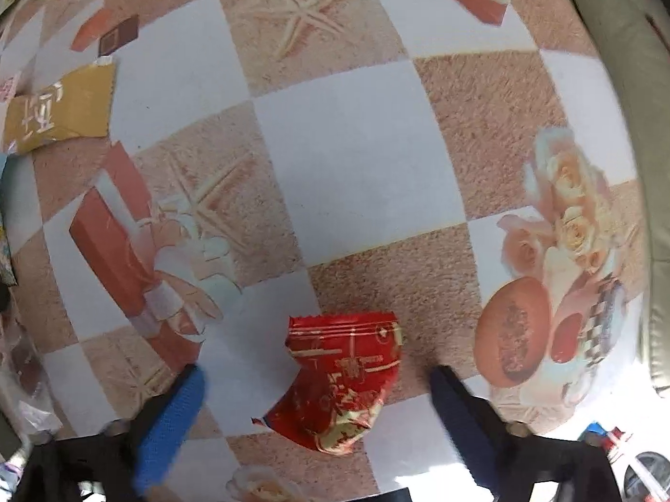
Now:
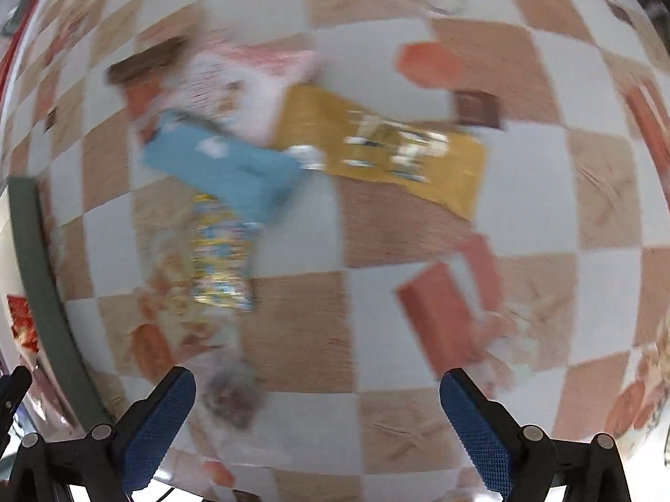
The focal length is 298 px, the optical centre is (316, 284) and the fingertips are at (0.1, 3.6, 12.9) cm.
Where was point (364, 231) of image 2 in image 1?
[45, 188]
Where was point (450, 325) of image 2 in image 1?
[114, 250]
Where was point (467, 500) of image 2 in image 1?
[276, 485]
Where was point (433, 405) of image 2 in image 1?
[137, 347]
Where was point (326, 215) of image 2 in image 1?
[28, 187]
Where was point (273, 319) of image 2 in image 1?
[25, 286]
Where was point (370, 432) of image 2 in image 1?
[109, 388]
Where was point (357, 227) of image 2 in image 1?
[42, 187]
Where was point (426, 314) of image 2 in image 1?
[93, 244]
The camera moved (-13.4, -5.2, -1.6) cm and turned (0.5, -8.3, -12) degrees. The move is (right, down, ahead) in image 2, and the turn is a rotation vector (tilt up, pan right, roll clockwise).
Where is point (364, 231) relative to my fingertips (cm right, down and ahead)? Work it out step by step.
Match in image 1: (45, 188)
Lens distortion: too large to triangulate
Estimated depth ≈ 13.5 cm
Right of the camera = (x − centre x) × depth / focal length = (364 − 316) × 13.5 / 298 = 2.2 cm
Down from the camera = (y − centre y) × depth / focal length = (231 − 284) × 13.5 / 298 = -2.4 cm
From the fingertips = (right, down, depth) − fingertips = (2.2, -2.4, 13.5) − (0.1, 3.6, 12.9) = (2.1, -6.0, 0.6) cm
Between the fingers? no
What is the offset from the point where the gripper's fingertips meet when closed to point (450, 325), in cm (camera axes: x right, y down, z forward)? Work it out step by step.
Match in image 1: (114, 250)
Lens distortion: too large to triangulate
Estimated depth ≈ 13.5 cm
Right of the camera ≈ 6.6 cm
Down from the camera ≈ 2.1 cm
From the fingertips = (right, down, depth) − fingertips = (6.6, 2.1, 13.5) − (0.1, 3.6, 12.9) = (6.5, -1.5, 0.6) cm
Between the fingers? no
